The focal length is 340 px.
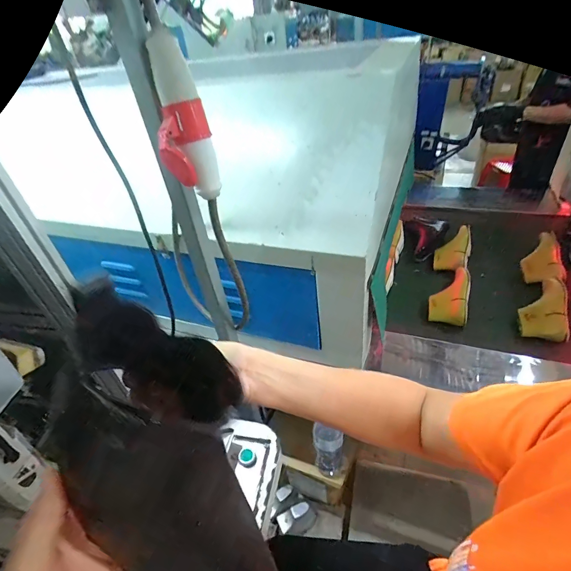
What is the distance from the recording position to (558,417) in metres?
0.253

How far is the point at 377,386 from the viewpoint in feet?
1.291

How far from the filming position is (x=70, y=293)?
1.554 ft

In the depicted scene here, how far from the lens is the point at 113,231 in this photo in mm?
828

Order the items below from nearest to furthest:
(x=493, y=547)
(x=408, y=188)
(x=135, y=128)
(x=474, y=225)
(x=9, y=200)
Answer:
(x=493, y=547), (x=9, y=200), (x=135, y=128), (x=474, y=225), (x=408, y=188)

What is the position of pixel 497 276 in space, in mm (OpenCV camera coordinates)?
(668, -28, 1080)

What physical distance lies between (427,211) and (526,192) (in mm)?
499

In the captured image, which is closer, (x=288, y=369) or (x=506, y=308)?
(x=288, y=369)

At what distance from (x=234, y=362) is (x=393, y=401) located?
189 mm

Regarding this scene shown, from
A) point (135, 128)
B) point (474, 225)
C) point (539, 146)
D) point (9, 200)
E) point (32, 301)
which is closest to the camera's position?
point (9, 200)

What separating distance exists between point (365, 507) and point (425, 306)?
0.727m

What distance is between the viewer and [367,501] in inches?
46.78

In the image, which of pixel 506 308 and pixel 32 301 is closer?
pixel 32 301

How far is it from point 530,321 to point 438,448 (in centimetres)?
72.4

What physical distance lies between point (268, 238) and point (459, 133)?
1990 mm

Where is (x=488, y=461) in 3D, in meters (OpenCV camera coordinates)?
(0.180, 0.157, 0.305)

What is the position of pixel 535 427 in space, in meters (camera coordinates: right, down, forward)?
(0.200, 0.113, 0.273)

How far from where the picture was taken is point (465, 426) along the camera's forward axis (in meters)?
0.321

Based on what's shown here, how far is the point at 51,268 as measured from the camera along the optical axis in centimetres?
44.8

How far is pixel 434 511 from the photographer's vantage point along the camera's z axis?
3.753ft

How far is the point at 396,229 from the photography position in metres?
1.219

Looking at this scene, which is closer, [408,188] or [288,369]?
[288,369]

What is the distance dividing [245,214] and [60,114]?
37.0 cm
